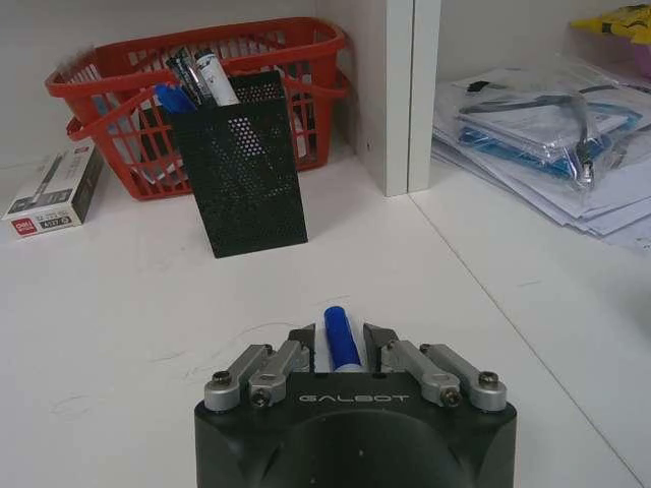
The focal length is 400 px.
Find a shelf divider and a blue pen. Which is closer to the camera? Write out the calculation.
Shelf divider: pixel (402, 92), depth ≈ 29.1 cm
Blue pen: pixel (340, 336), depth ≈ 21.2 cm
Depths: 21.2 < 29.1
Closer: blue pen
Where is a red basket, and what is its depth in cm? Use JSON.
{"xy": [112, 92], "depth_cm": 30.1}
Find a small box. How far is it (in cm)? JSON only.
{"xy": [51, 188], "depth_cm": 37.0}
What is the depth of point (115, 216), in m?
0.363
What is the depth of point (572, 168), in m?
0.305
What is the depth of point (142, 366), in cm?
22.6
